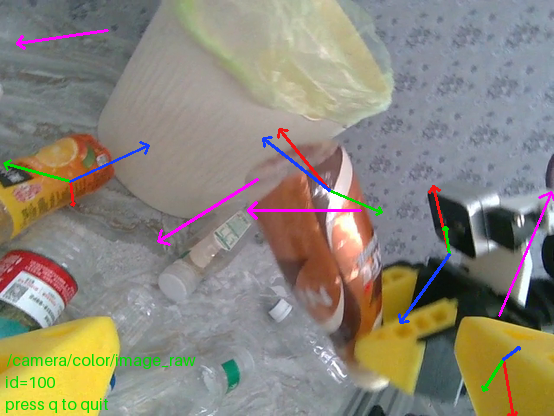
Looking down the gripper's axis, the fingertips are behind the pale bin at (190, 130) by 284 millimetres.
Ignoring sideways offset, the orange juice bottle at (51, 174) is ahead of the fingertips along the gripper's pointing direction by 225 millimetres.
